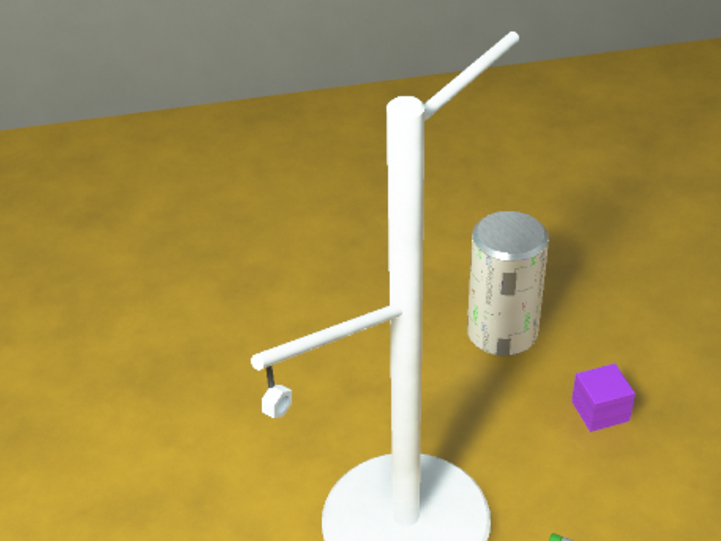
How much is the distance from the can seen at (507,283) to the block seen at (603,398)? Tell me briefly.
Roughly 5.0 inches.
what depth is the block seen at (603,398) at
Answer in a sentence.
The depth is 36.4 inches.
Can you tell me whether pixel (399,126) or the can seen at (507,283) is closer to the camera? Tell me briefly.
Pixel (399,126), by the look of it.
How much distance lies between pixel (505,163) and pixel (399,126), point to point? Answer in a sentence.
The distance is about 25.1 inches.
